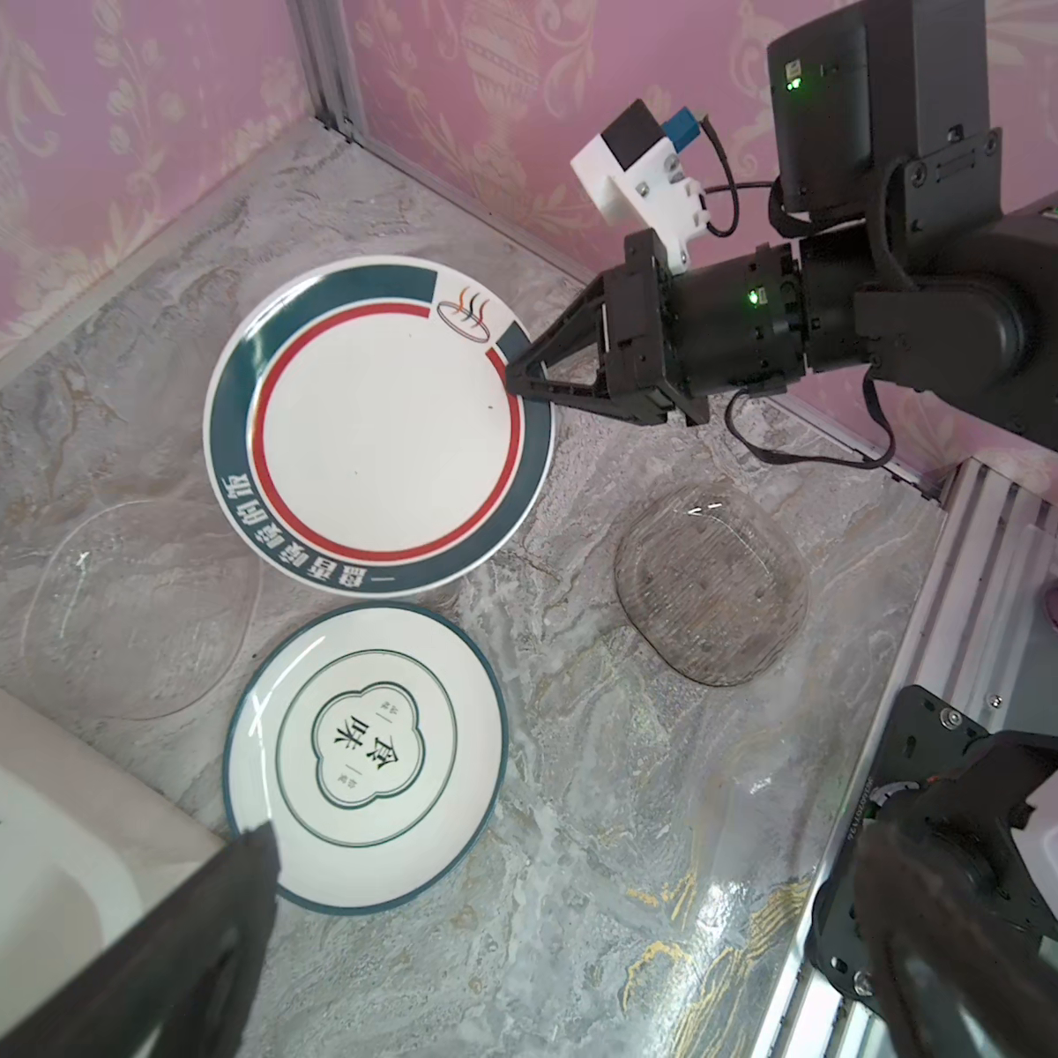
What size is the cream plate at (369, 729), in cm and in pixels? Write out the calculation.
True span ≈ 17.8 cm
Edges: (283, 643), (451, 865)
Span in the image = √((451 - 283)² + (865 - 643)²) = 278 px
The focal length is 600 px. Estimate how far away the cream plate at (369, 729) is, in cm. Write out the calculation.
Distance = focal length · true span / span in the image = 600 · 17.8 / 278 = 38.4 cm
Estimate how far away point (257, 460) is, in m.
0.308
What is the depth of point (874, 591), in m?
0.487
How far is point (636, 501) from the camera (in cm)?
49.4
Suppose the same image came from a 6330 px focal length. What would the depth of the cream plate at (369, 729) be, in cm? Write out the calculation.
Distance = focal length · true span / span in the image = 6330 · 17.8 / 278 = 405.3 cm
